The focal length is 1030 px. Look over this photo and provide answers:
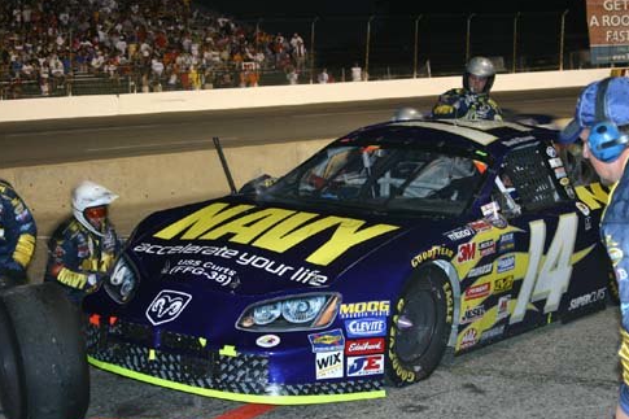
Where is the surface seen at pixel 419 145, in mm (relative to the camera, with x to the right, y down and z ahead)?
(701, -424, 6886)

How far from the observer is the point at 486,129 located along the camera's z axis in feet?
23.8

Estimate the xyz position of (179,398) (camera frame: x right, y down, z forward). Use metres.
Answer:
(-0.74, 1.05, 5.74)

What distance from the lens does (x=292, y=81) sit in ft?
99.5

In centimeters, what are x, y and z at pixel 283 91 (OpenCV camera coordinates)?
(-88, -336, 2947)

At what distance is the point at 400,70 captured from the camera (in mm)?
32187

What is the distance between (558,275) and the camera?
6.79m

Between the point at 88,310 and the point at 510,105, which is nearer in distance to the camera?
the point at 88,310

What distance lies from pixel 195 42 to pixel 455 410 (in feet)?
91.0

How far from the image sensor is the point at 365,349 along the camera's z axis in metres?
5.39

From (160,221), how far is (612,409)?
2.95 m

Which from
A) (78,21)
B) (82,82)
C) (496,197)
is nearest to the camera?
(496,197)

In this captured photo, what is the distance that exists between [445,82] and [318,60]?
14.3ft

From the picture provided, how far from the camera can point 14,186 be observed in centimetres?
1118

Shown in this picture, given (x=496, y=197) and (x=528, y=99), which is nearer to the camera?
(x=496, y=197)

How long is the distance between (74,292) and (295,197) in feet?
5.07

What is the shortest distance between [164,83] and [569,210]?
22.3 m

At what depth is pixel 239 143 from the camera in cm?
1917

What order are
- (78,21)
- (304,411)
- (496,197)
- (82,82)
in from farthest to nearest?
(78,21), (82,82), (496,197), (304,411)

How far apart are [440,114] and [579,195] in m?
2.88

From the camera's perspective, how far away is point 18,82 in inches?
988

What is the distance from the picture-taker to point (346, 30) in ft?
106

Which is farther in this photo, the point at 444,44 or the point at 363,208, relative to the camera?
the point at 444,44
